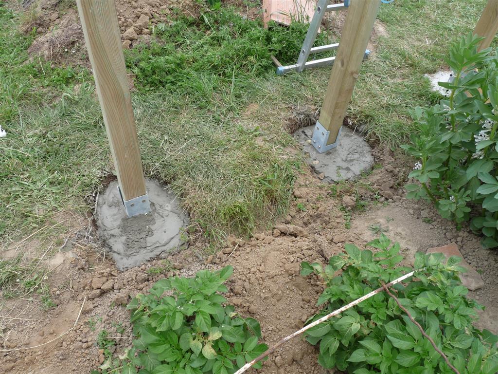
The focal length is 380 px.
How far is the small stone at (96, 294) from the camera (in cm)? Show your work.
Edges: (88, 296), (103, 291)
Real size ≈ 9.5 cm
Size in the image = √((103 − 88)² + (296 − 291)²) = 16 px
Distance = focal length × real size / size in the image = 380 × 9.5 / 16 = 225.6 cm
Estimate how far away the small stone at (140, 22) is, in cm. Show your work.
Edges: (147, 16), (139, 28)
Real size ≈ 15.4 cm
Size in the image = √((147 − 139)² + (28 − 16)²) = 14 px
Distance = focal length × real size / size in the image = 380 × 15.4 / 14 = 418.0 cm
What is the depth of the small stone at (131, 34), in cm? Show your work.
Edges: (122, 35), (138, 35)
Real size ≈ 15.5 cm
Size in the image = 138 − 122 = 16 px
Distance = focal length × real size / size in the image = 380 × 15.5 / 16 = 368.1 cm
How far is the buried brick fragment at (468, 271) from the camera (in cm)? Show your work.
Edges: (436, 246), (482, 287)
Real size ≈ 38.3 cm
Size in the image = √((482 − 436)² + (287 − 246)²) = 62 px
Distance = focal length × real size / size in the image = 380 × 38.3 / 62 = 234.7 cm
